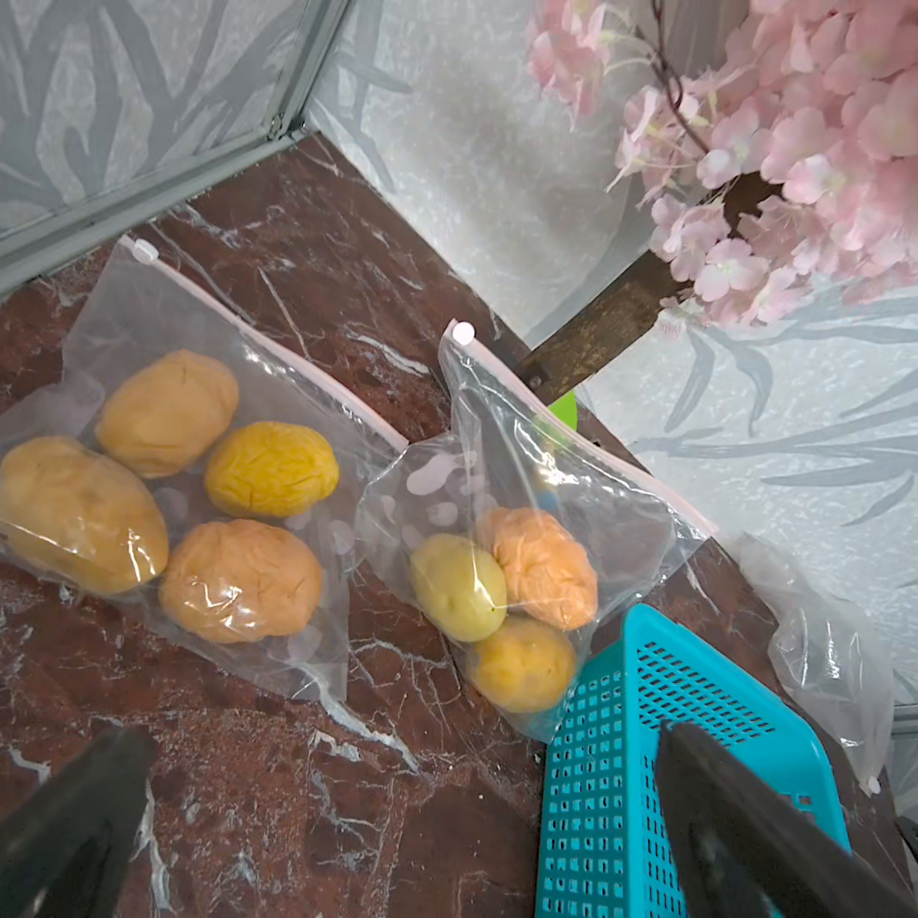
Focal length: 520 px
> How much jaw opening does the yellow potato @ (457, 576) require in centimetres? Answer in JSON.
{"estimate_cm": 7.2}
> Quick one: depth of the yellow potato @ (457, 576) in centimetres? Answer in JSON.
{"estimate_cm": 34.1}
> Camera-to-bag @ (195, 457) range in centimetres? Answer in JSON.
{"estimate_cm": 30.7}
